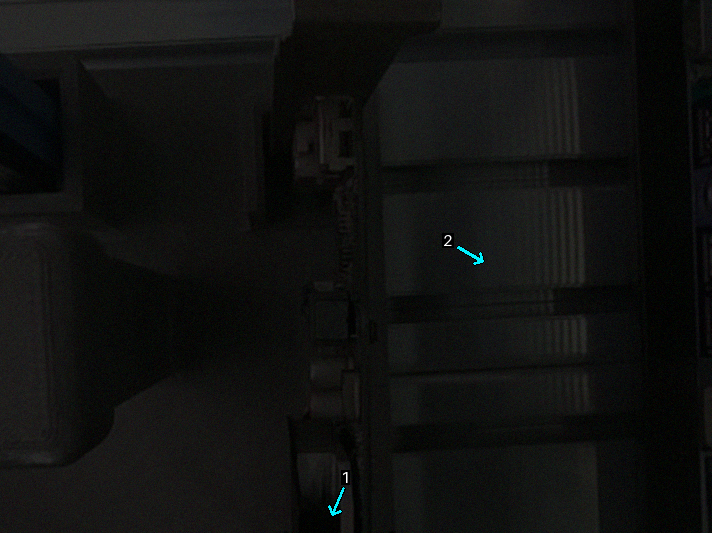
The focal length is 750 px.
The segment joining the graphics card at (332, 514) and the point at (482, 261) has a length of 121 millimetres.
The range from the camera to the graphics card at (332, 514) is 136 millimetres.
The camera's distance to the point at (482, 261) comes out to 238 millimetres.
